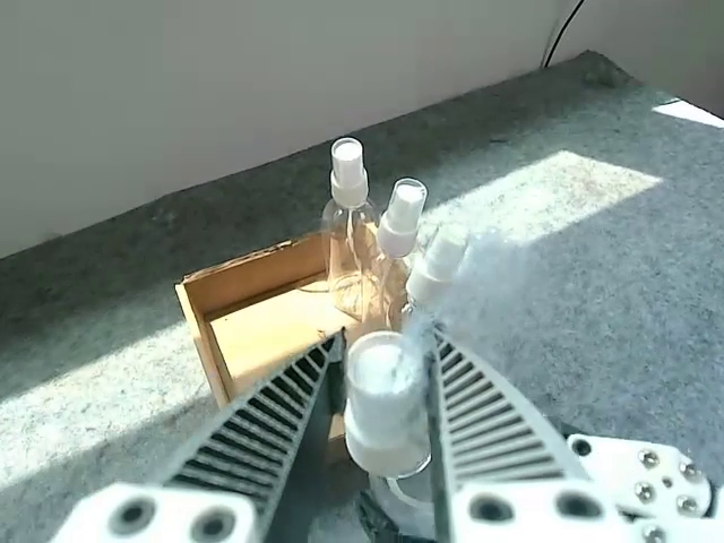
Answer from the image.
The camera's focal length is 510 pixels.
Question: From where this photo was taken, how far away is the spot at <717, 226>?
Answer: 18.0 inches

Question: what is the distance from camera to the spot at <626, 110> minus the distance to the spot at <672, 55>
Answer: -7.9 inches

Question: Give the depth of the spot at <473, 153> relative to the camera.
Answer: 21.0 inches

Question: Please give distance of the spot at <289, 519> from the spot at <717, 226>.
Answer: 19.7 inches

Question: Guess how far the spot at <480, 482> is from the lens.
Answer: 3.4 inches

